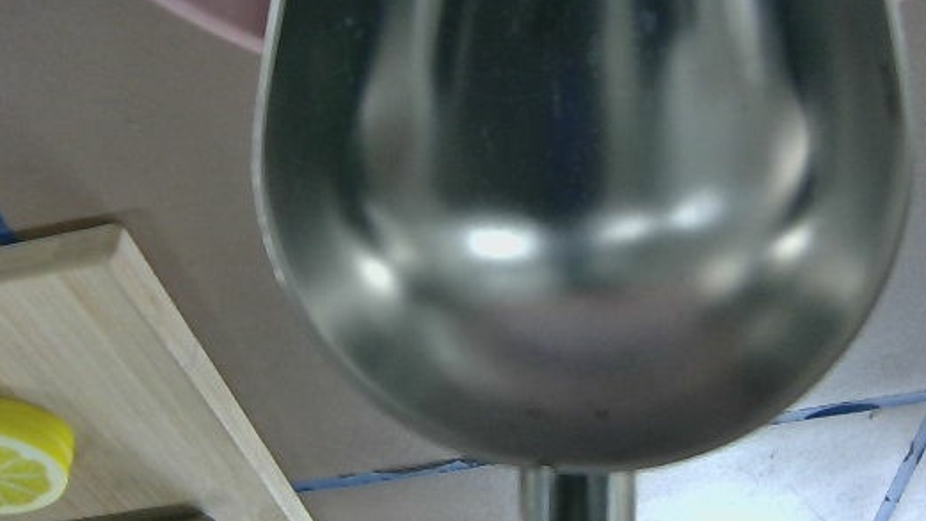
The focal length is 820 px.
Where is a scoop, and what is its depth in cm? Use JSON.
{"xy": [582, 171], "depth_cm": 12.7}
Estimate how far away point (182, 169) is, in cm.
27.2
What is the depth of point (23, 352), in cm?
29.6
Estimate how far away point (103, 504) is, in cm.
36.5
